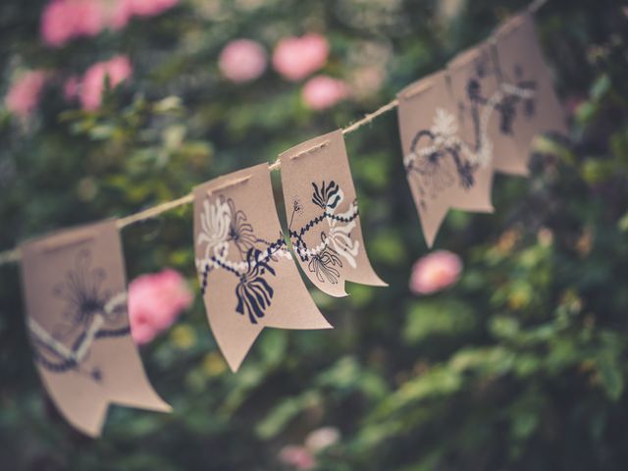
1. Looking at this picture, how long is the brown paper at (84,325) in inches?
End to end, the brown paper at (84,325) spans about 5.8 in.
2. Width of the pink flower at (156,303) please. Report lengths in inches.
Measured across, the pink flower at (156,303) comes to 3.4 in.
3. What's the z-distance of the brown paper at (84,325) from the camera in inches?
The brown paper at (84,325) sits 25.1 in from the camera.
